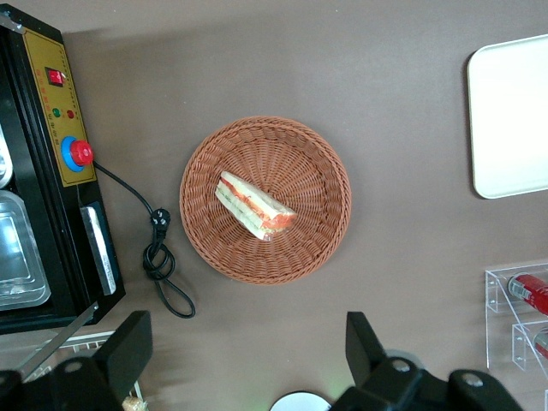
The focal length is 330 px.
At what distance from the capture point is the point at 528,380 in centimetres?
69.6

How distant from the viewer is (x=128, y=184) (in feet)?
2.015

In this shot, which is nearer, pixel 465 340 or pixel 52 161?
pixel 52 161

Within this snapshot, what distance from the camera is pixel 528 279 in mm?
630

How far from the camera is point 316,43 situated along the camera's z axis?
0.563 m

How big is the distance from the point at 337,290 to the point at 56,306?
490mm

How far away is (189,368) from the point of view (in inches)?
27.52

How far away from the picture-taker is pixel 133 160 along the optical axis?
0.607 metres

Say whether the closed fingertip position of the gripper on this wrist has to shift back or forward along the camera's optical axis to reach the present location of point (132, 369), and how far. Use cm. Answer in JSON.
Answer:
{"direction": "back", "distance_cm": 3.6}

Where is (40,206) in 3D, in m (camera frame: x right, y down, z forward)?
(-0.346, -0.005, 0.484)

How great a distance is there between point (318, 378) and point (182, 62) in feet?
2.206

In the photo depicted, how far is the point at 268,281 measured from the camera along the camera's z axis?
59.8 cm

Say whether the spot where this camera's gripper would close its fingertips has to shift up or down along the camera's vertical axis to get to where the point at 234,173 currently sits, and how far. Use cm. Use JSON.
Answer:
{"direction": "up", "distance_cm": 11.7}

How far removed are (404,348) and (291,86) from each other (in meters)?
0.565

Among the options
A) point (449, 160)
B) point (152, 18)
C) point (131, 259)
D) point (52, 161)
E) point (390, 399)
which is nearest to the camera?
point (390, 399)

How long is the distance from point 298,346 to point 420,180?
0.410 m

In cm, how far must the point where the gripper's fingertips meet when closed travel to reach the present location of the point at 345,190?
42.3

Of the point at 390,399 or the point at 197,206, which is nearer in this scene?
the point at 390,399

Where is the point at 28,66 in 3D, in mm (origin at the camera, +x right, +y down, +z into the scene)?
(-341, -198, 455)

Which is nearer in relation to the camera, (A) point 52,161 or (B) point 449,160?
(A) point 52,161

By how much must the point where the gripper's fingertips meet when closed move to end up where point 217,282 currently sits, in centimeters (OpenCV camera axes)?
(-10.5, 9.0, 49.3)

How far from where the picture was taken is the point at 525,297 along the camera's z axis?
61.6cm

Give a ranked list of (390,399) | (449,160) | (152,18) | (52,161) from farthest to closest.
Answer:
(449,160)
(152,18)
(52,161)
(390,399)

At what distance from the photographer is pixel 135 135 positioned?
59.8cm

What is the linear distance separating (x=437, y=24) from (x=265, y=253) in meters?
0.497

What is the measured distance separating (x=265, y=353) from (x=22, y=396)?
64.2 centimetres

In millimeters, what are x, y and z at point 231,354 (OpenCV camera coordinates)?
(-93, 303, 691)
